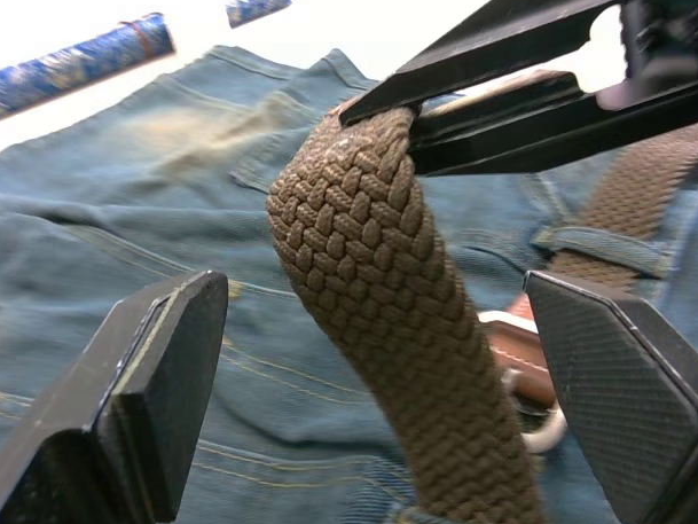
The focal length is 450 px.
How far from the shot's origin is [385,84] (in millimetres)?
109

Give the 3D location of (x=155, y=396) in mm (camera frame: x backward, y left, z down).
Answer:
(-61, 27, 19)

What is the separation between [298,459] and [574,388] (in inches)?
4.55

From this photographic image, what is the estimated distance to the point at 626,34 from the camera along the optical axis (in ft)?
0.36

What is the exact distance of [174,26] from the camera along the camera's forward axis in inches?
19.11

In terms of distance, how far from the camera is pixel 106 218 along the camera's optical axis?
0.903 feet

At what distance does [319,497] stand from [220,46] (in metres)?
0.48

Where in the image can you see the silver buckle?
[532,414]

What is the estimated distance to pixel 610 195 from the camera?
20.9cm

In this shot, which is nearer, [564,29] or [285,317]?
[564,29]

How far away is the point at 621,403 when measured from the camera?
0.235 ft

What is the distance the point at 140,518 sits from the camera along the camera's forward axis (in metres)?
0.06

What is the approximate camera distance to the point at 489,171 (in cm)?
11.5

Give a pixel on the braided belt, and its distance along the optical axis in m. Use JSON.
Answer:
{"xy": [375, 274], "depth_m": 0.093}

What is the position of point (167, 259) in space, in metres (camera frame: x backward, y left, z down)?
(-0.255, 0.104, -0.002)

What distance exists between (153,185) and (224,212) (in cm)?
7.8

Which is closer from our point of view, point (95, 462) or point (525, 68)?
point (95, 462)

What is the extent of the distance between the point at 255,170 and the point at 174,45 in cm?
30.4

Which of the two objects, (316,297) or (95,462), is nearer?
(95,462)
